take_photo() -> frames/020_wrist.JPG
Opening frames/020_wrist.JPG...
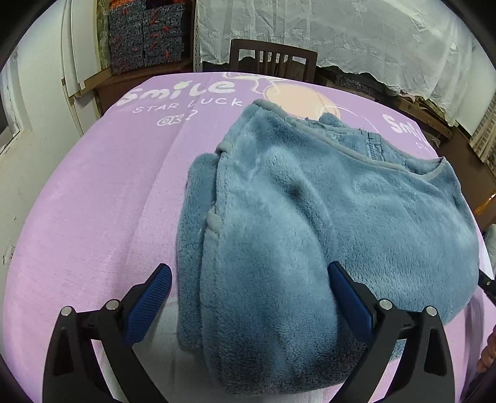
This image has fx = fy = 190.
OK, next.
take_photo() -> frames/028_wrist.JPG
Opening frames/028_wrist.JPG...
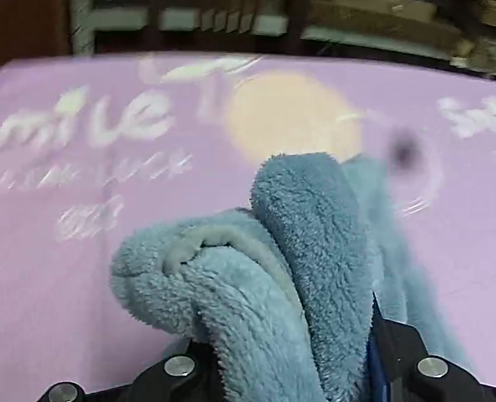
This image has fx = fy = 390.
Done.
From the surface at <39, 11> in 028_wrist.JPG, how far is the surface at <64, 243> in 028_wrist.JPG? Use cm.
about 85.0 cm
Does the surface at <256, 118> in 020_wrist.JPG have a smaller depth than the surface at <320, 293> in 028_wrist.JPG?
no
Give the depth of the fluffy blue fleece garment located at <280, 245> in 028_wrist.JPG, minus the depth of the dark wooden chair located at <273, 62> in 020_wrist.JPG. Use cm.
-52.8 cm
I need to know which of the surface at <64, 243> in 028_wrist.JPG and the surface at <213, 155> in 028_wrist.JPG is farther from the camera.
the surface at <213, 155> in 028_wrist.JPG
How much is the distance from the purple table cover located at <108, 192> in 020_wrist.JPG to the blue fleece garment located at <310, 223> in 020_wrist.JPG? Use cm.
about 17.4 cm
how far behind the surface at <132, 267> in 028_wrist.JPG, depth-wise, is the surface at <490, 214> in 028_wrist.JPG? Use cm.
about 28.2 cm
